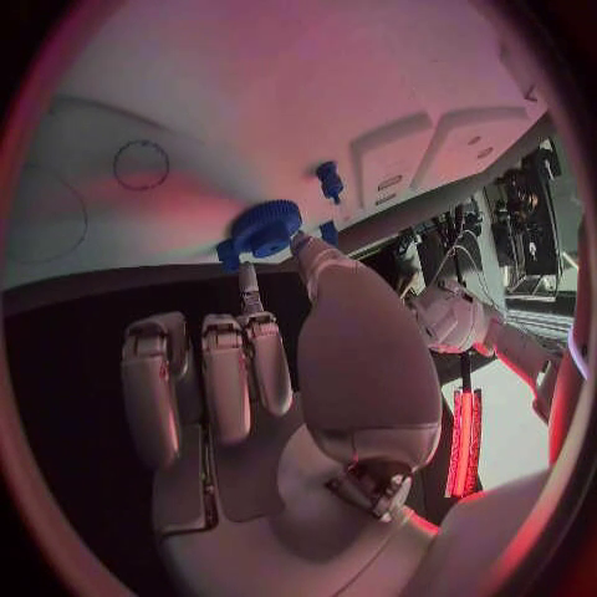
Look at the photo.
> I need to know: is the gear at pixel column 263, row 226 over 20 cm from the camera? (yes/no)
no
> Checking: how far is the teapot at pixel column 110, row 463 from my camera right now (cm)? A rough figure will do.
I can't see the teapot here.
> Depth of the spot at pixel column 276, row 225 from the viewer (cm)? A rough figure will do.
In this image, the depth of the spot at pixel column 276, row 225 is roughly 12 cm.
